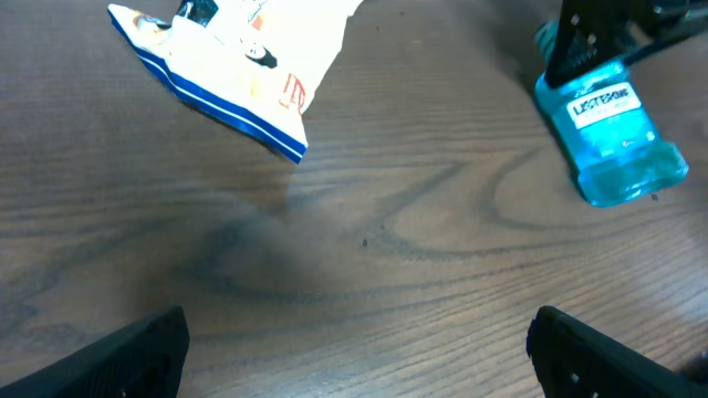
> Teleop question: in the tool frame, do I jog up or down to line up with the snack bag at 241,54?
up
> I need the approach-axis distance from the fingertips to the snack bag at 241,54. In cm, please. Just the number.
15.1
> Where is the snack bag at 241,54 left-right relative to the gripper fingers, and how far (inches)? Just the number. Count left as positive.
2.6
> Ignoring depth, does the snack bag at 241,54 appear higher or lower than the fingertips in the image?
higher
